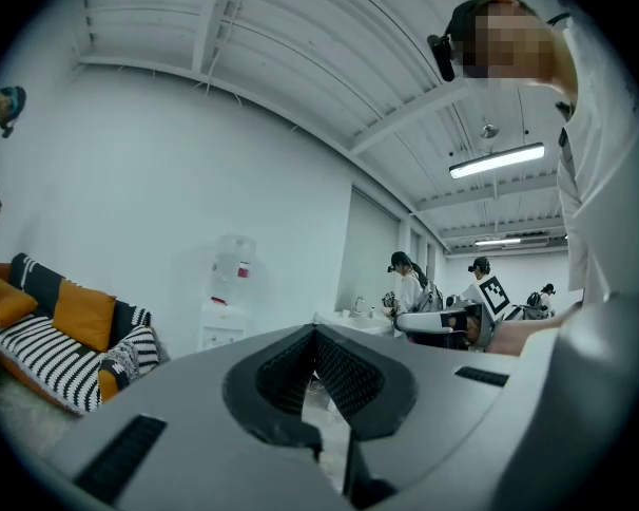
**Is point (226, 218) nearer the camera than point (308, 112), or is it the reverse?**
point (226, 218)

**How much distance lies between point (308, 112) and point (369, 290), point to point? Roughly is fine. Write numbers in words.**
eight feet

**Say how far point (207, 122) is from point (333, 231). Roughly is fine. Write numbers in words.**
six feet

**Which one is more distant from the lens: point (207, 260) or point (333, 231)?**
point (333, 231)

**Looking at this photo, what's the depth of point (369, 290)? Roughly is fine. Write numbers in words.**
eight feet

**Depth reading at point (207, 122)? Roughly is fine. Write numbers in words.**
three feet

